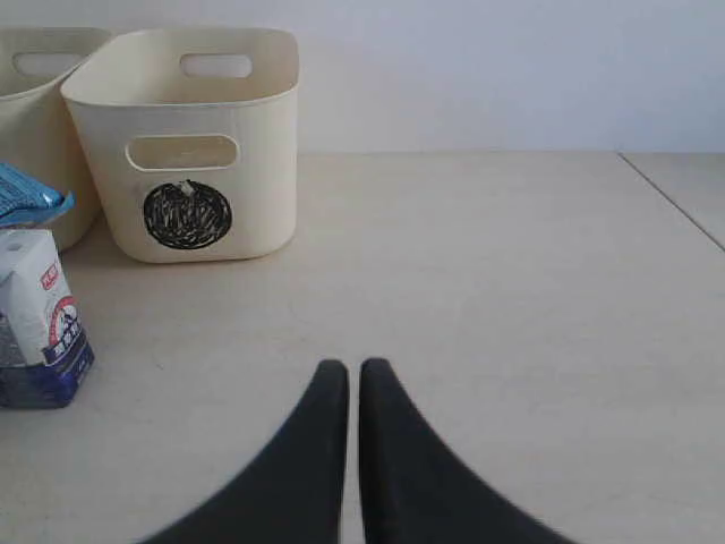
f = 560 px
- Tell me the distance from the camera to the carton at (40, 317). Reply in plain English.
- The carton at (40, 317) is at a depth of 32 cm.
- Estimate the camera's range to the surface at (488, 85). Reply in plain English.
- The camera is separated from the surface at (488, 85) by 64 cm.
- Please identify which of the surface at (266, 295) and the surface at (424, 154) is nearest the camera. Reply in plain English.
- In the comparison between the surface at (266, 295) and the surface at (424, 154), the closer to the camera is the surface at (266, 295).
- Looking from the camera, how much further away is the surface at (506, 117) than the surface at (670, 314)? Reply in plain English.
- Behind the surface at (670, 314), at a greater camera distance, sits the surface at (506, 117), by 23 cm.
- From where the camera is, is the surface at (620, 202) the more distant one compared to the surface at (366, 154)? Return a boolean.
- False
- Work out how far the surface at (670, 314) is from the carton at (40, 317). Reply in plain English.
- The distance from the surface at (670, 314) to the carton at (40, 317) is 43 cm.
